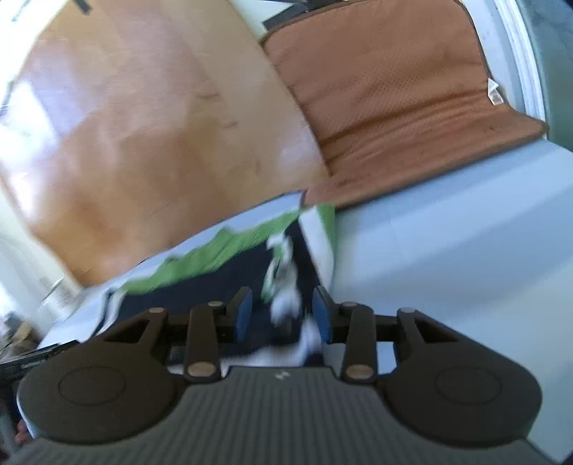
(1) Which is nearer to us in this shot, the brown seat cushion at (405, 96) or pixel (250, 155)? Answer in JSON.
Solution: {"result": "brown seat cushion at (405, 96)"}
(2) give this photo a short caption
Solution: gripper over a folded garment
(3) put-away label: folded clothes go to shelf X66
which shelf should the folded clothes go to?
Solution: X66
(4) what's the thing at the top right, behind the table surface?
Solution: a brown padded cushion
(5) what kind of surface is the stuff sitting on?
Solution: a pale, smooth tabletop
